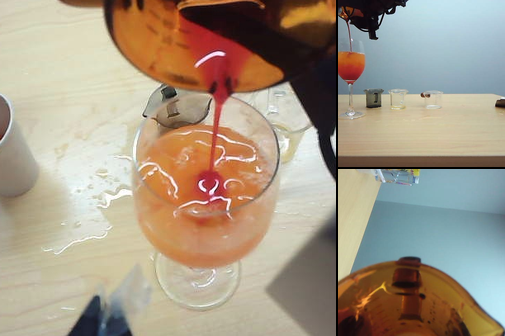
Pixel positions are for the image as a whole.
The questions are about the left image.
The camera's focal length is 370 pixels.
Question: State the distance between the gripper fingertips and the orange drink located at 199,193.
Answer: 10.5 centimetres

